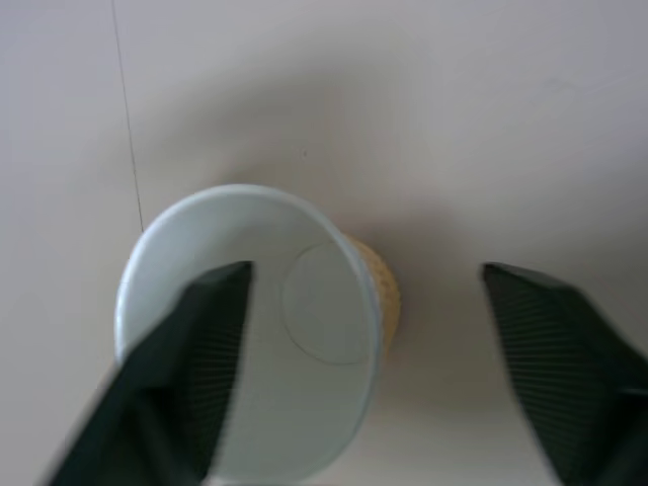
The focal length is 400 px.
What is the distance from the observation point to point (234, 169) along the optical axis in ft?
0.663

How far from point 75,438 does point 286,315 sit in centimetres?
11.1

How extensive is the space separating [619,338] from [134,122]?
244 millimetres

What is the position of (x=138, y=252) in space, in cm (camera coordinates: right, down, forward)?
(-5.3, 0.2, 11.4)

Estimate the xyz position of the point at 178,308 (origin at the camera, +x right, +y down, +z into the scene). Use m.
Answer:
(-0.026, 0.012, 0.072)

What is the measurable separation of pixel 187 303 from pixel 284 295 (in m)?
0.091

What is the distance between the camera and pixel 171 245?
4.61 inches

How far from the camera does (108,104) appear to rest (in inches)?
9.32

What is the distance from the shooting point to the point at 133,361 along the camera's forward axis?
0.065m

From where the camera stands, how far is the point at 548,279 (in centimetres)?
7.9

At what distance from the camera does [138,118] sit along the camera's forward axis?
228 millimetres

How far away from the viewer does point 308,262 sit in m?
0.164

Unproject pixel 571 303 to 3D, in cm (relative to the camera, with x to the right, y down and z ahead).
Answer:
(4.5, 1.1, 7.2)

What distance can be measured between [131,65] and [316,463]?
0.237 metres

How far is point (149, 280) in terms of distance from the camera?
0.118 metres

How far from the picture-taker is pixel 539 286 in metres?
0.077

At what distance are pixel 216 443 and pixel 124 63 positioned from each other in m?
0.235

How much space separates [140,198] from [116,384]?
0.611 ft
